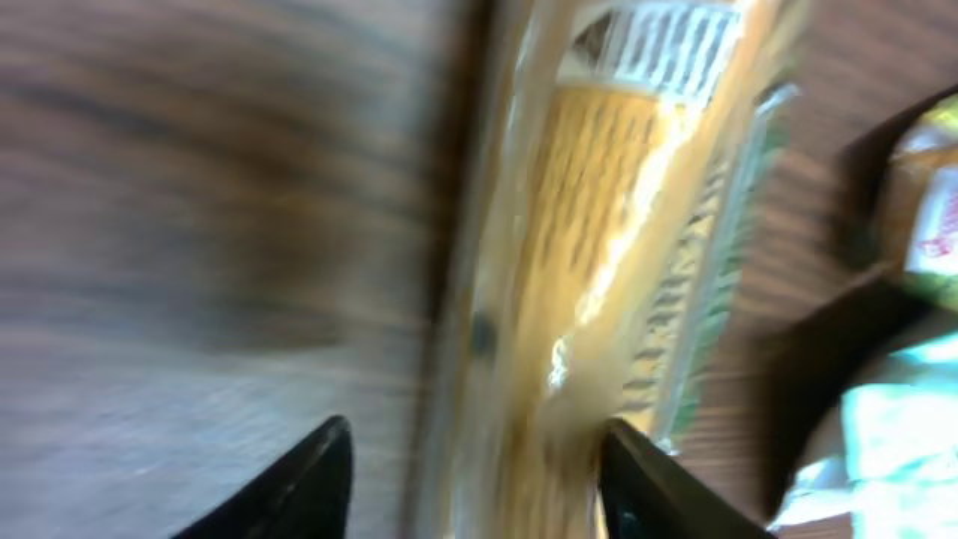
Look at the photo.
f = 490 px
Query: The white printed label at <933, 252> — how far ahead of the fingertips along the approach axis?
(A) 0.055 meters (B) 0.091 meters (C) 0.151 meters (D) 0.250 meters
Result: A
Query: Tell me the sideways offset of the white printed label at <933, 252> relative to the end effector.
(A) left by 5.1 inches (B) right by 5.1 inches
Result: B
